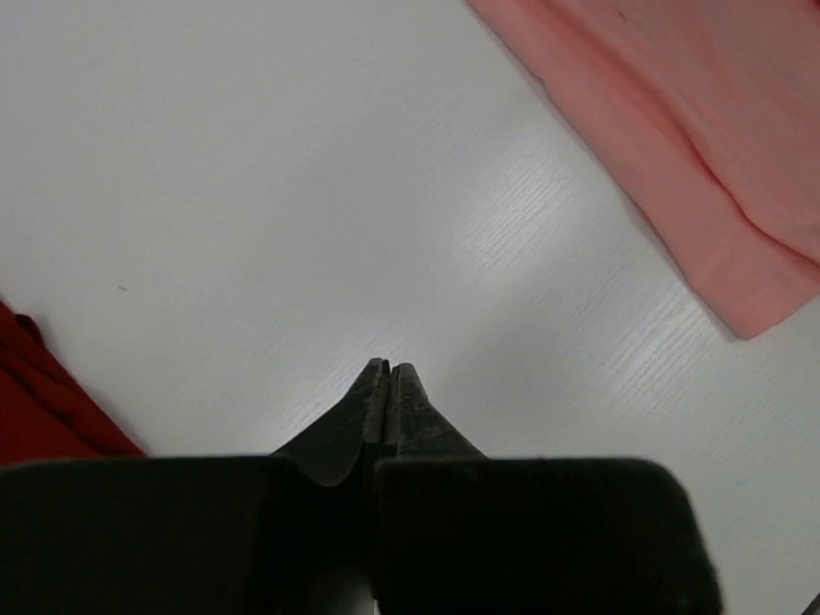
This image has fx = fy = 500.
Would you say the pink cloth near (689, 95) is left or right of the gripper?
Right
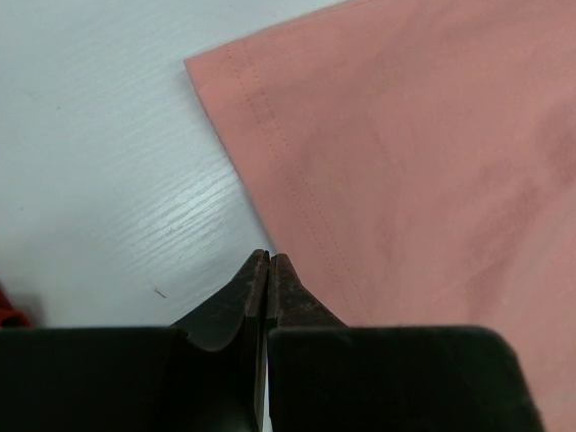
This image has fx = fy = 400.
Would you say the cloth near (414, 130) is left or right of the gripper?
Right
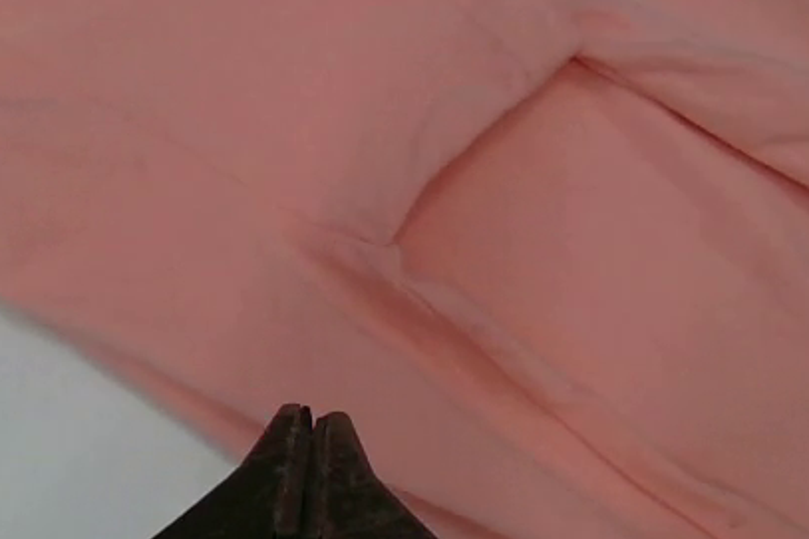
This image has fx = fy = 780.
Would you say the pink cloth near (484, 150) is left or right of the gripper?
Right
